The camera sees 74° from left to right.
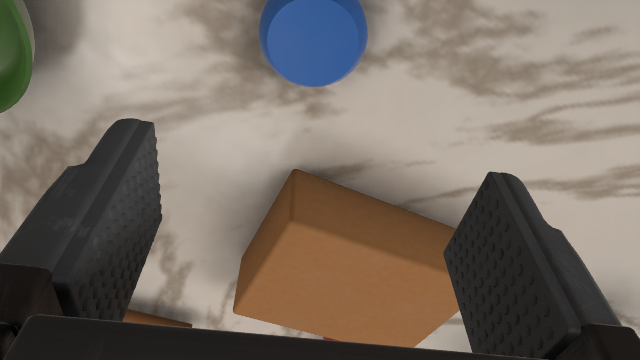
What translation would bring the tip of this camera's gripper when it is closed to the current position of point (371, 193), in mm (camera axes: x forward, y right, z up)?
(155, 35, -4)

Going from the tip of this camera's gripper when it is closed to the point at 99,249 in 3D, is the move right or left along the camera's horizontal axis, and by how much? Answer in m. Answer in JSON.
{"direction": "left", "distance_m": 0.044}

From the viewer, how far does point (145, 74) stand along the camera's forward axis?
0.754 feet

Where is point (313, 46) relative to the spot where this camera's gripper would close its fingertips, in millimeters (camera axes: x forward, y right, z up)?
(67, -2, 67)

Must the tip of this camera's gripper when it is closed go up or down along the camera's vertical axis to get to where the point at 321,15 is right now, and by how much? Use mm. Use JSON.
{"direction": "up", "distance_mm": 78}

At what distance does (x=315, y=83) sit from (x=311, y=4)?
38 mm

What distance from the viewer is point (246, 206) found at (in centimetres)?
29.3

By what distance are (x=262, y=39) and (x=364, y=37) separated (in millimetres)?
48

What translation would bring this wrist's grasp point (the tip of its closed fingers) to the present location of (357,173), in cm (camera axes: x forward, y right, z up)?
(14.4, 2.5, 0.9)

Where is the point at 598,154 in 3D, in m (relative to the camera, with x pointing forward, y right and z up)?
(0.267, 0.175, 0.016)

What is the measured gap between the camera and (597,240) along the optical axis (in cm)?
31.9

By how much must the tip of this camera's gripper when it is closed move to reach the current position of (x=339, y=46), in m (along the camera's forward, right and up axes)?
(0.067, 0.010, 0.067)

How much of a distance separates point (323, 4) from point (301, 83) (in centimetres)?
3.9

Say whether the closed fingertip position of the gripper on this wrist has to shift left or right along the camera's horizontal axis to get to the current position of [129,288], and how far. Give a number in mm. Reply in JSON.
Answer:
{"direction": "left", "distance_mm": 48}

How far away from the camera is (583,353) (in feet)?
0.278

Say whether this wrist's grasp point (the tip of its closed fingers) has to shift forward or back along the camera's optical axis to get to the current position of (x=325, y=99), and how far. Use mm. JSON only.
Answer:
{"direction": "forward", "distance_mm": 109}

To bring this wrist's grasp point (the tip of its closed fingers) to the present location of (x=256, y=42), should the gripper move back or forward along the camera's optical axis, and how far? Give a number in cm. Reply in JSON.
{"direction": "forward", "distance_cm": 8.8}

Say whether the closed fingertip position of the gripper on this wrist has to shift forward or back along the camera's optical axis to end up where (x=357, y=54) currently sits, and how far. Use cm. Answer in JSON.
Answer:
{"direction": "forward", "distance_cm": 7.0}

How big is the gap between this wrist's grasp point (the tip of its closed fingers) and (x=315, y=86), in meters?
0.098

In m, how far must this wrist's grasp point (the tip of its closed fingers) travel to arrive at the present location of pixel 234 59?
0.124
